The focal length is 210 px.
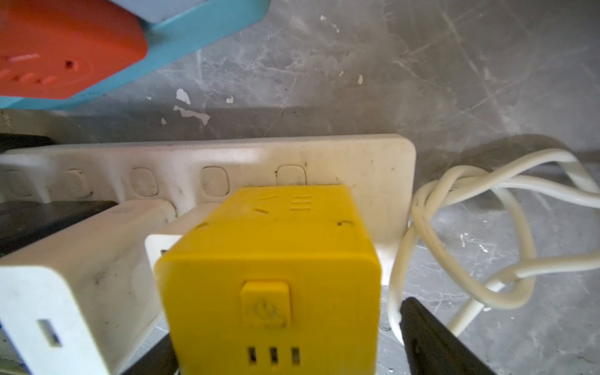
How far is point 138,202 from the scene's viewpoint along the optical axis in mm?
116

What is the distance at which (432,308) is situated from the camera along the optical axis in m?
0.16

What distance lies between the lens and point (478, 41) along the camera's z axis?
107 millimetres

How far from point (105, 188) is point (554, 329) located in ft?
1.03

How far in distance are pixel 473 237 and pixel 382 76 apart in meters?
0.11

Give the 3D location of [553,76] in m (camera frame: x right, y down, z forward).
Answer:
(0.128, -0.054, 0.108)

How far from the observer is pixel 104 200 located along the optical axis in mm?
121

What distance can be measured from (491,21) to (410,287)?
0.15 meters

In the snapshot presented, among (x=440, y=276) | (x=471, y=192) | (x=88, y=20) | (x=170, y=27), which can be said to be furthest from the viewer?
(x=440, y=276)

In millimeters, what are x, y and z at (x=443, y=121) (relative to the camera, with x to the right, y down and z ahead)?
(79, -35, 120)

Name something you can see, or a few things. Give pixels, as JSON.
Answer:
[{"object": "white cable", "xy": [455, 194]}, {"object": "yellow cube plug", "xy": [268, 275]}]

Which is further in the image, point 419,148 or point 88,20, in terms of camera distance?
point 419,148

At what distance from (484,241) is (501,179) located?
45 mm

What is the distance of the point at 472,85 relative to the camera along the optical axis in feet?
0.37

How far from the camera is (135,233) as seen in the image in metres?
0.10

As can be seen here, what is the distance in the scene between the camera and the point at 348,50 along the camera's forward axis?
0.11 metres

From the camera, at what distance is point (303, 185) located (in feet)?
0.33
